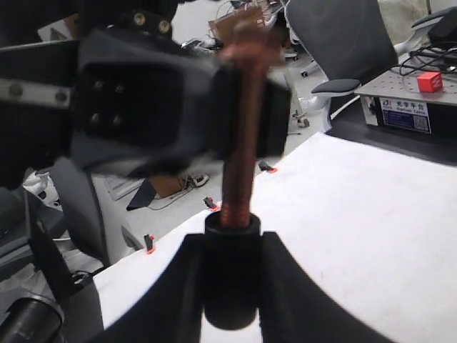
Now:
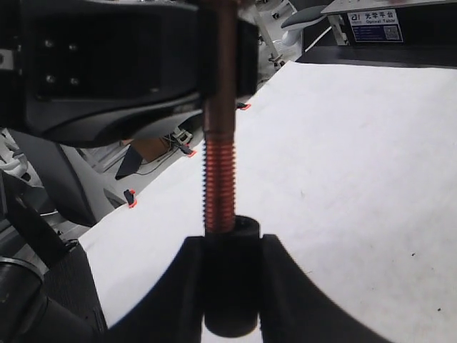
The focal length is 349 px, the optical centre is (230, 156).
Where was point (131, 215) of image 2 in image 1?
[148, 261]
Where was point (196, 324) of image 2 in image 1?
on the gripper
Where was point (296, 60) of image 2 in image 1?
[325, 132]
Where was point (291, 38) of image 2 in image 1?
[319, 104]
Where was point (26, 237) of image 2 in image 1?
[41, 264]
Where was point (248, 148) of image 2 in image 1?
[271, 214]
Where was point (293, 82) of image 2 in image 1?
[320, 154]
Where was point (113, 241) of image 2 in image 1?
[127, 285]
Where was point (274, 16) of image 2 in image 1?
[303, 74]
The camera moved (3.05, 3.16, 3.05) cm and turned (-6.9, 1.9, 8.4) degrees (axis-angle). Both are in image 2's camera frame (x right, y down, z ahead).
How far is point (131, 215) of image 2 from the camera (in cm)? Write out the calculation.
Same point in image 1: (148, 261)
Lens distortion: small
With the camera's turn undone = (148, 261) rotated by (6.9, -1.9, -8.4) degrees = (151, 229)
Parallax in x = 151 - 131 = 20 px
Pixels from centre = 151 - 230 = -79 px
Depth = (focal length * move right - pixels from centre * move ahead) / parallax = (349 * 3.05 - (-79) * 3.05) / 20 = (1064.45 - (-240.95)) / 20 = 1305.4 / 20 = 65.3 cm
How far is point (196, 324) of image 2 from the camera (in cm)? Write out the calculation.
Same point in image 1: it moves with the camera, so can't triangulate
Estimated depth ~ 10.0 cm
